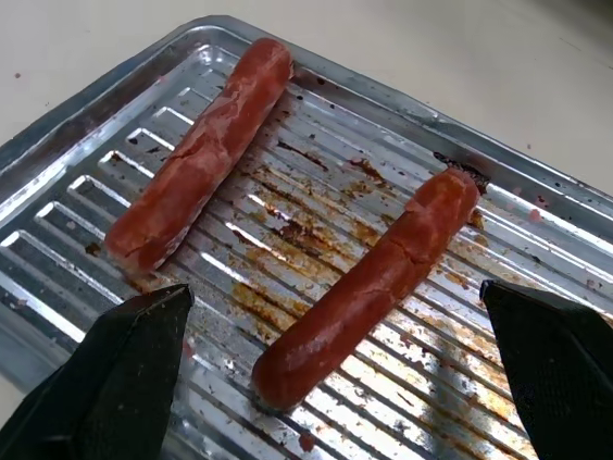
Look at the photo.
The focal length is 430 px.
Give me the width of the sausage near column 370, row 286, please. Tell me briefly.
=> The sausage near column 370, row 286: about 1.5 cm.
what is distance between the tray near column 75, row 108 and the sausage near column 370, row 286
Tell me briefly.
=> Around 11.7 cm, point to point.
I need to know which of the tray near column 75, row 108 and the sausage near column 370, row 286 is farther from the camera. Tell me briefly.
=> the tray
